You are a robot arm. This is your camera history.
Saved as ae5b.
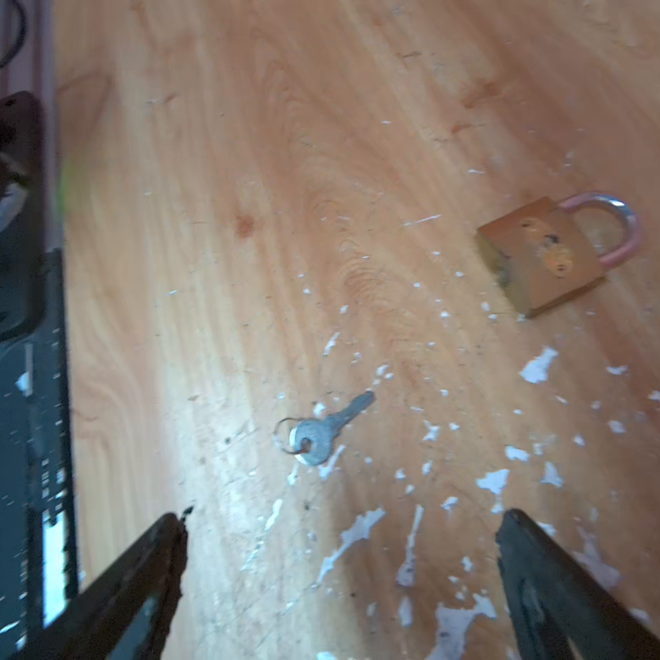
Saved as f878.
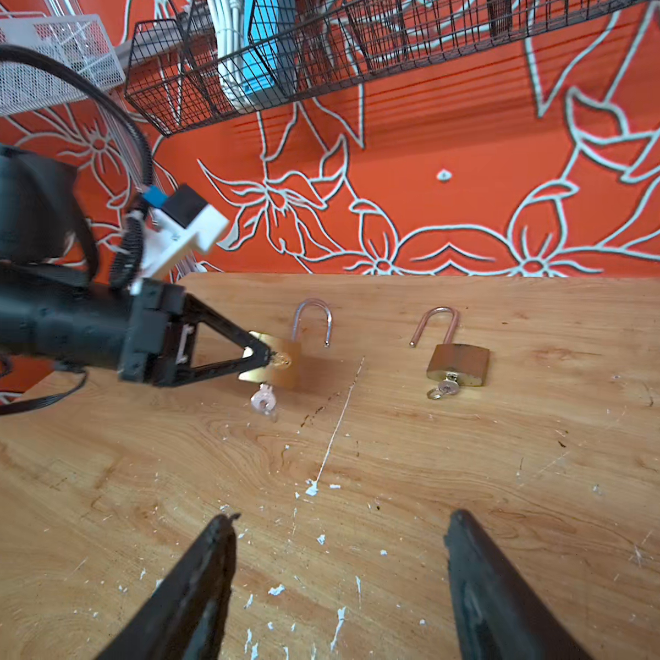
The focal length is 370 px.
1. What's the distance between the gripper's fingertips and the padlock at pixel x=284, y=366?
10.7 inches.
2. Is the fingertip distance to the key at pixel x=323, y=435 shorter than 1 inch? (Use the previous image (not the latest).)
No.
